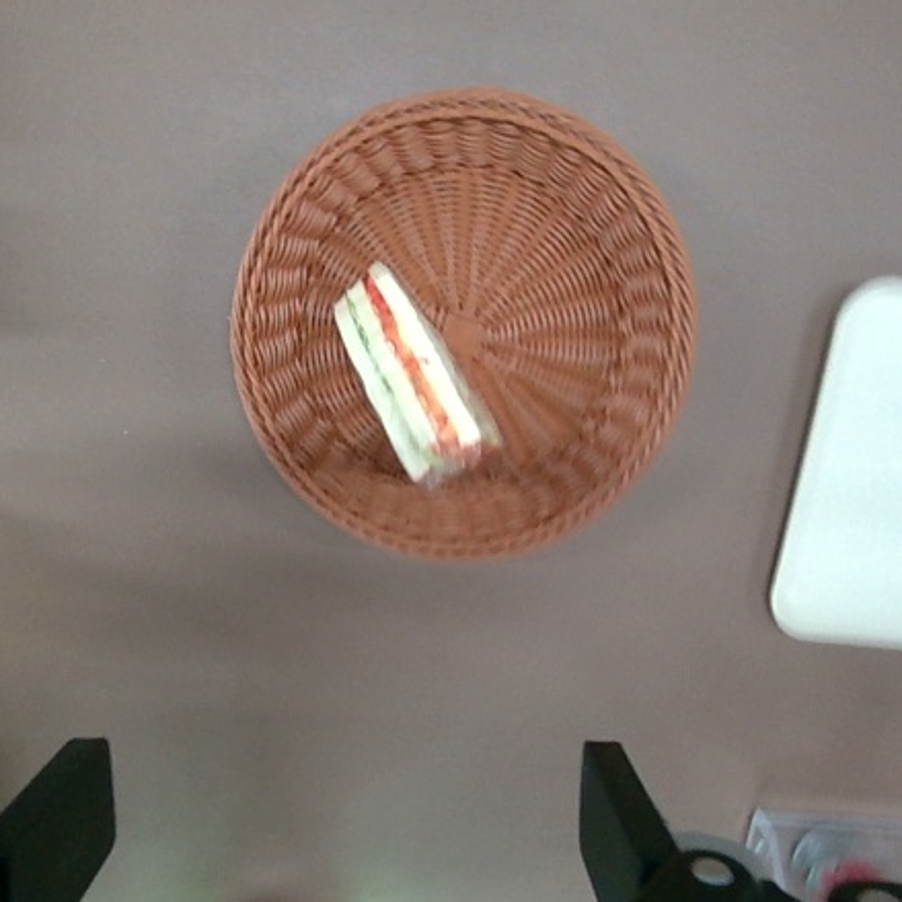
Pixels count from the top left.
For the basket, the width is 0.29 m.
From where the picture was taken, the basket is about 0.53 m away.
